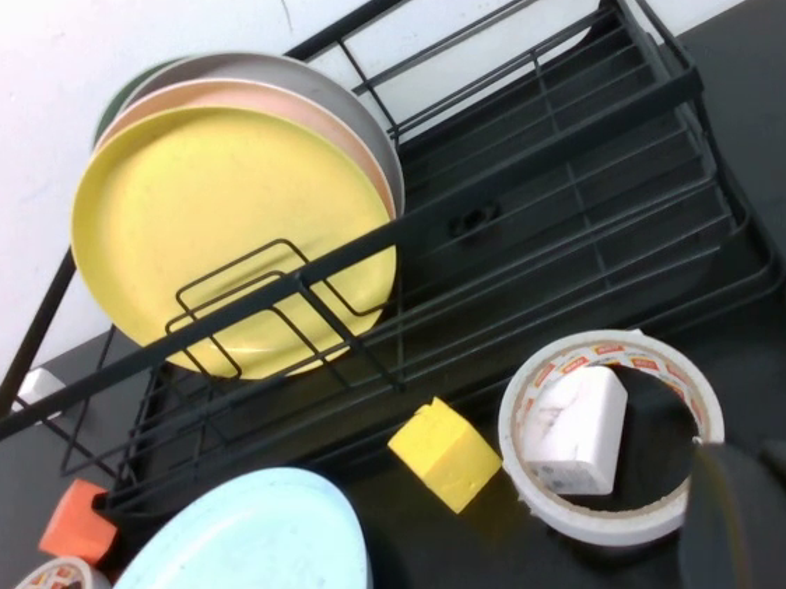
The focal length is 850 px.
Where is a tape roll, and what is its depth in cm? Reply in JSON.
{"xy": [595, 349], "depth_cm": 40.3}
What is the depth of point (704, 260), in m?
0.453
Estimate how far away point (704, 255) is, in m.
0.449
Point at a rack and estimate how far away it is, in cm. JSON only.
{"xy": [575, 202], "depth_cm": 54.4}
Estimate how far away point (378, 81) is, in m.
0.674
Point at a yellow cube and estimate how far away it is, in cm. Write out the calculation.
Position in the image: (435, 444)
Edges: (412, 418), (481, 488)
Size in the image = sqrt((481 - 412)^2 + (488 - 418)^2) = 98 px
Actual size ≈ 4.9 cm
Distance = focal length * actual size / size in the image = 850 * 4.9 / 98 = 42.5 cm
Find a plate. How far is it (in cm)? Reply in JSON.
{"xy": [196, 188], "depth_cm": 50.1}
